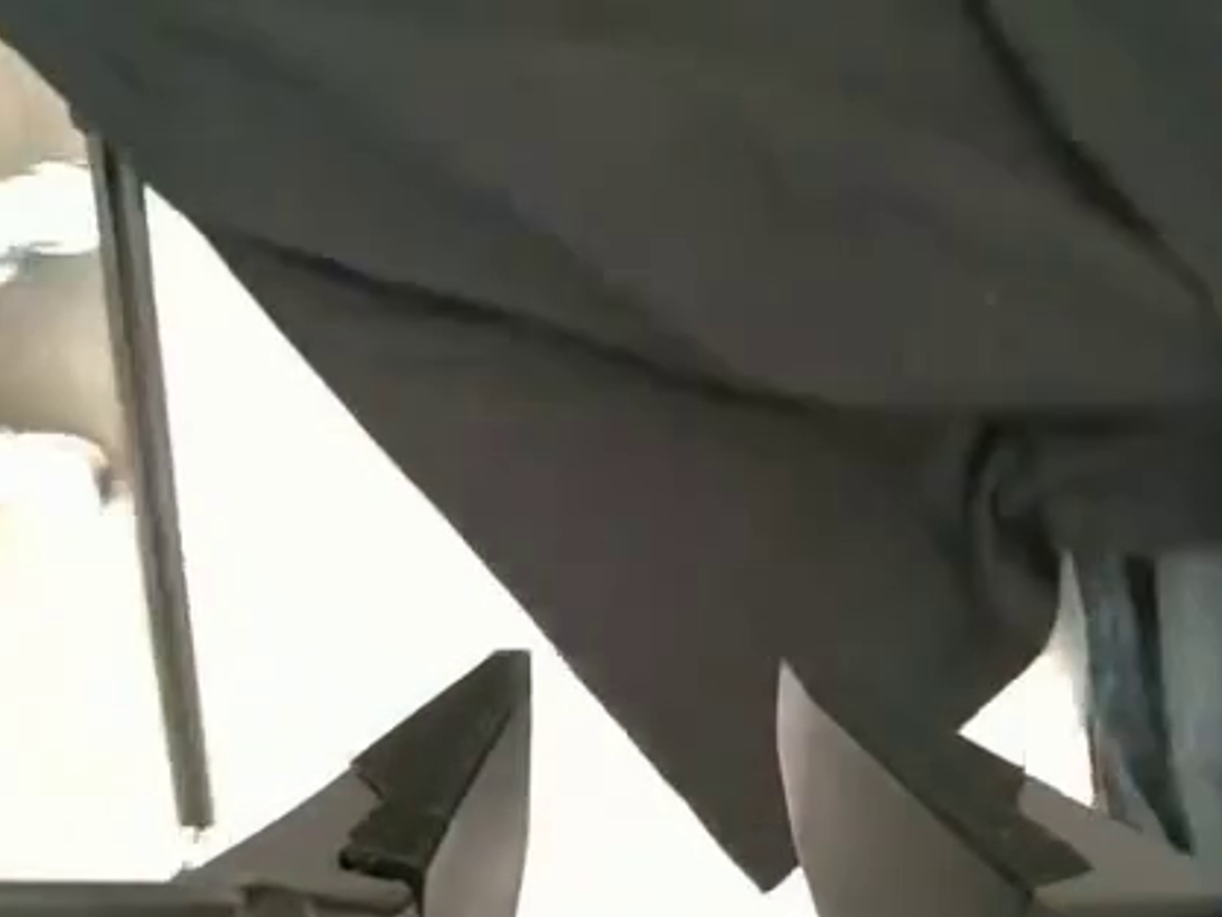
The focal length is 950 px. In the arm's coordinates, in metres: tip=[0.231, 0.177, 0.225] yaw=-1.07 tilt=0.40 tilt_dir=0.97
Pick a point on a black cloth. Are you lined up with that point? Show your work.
Black cloth: at (754, 312)
Spot straight below the gripper: (712, 585)
Error right in the picture ≈ 0.013 m
Error up in the picture ≈ 0.089 m
Picture right, in the arm's axes = (cos(yaw), sin(yaw)) = (cos(-1.07), sin(-1.07)) = (0.480, -0.877)
Picture up, in the arm's axes = (-sin(yaw), cos(yaw)) = (0.877, 0.480)
Move = error right × picture right + error up × picture up = 0.013 × (0.480, -0.877) + 0.089 × (0.877, 0.480) = (0.084, 0.031) m
Goal = tip + move = (0.231, 0.177) + (0.084, 0.031) = (0.315, 0.208) m
Length of the move = √(0.084² + 0.031²) = 0.090 m
Lined up (within 0.02 m)? 0.090 ≥ 0.02, so no
